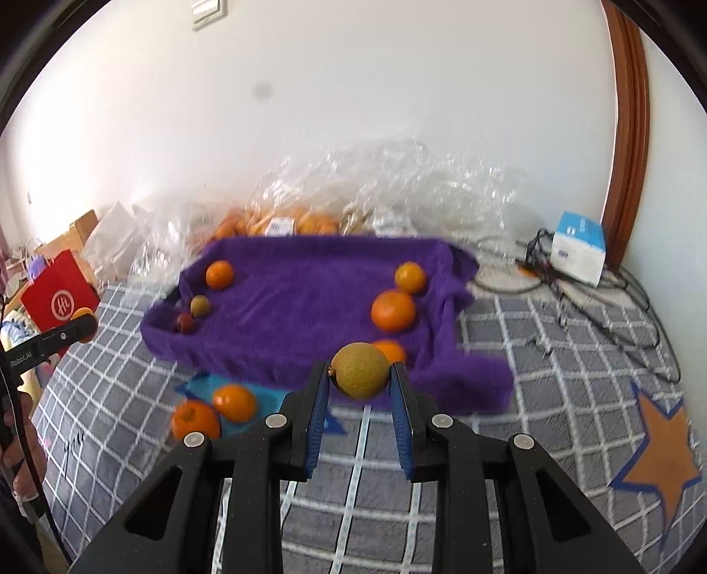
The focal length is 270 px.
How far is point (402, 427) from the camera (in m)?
0.083
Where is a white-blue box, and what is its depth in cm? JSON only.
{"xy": [578, 254], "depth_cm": 29.0}
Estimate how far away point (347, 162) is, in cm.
40.5
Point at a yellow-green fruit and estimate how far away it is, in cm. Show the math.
Pixel: (359, 367)
Endpoints: (345, 346), (376, 393)
Size in the image = √((376 - 345)² + (393 - 346)²) = 56 px
True size ≈ 2.4 cm
Distance = focal length × true size / size in the image = 270 × 2.4 / 56 = 11.6 cm
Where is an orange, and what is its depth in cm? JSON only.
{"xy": [234, 401], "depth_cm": 18.7}
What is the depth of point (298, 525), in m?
0.131
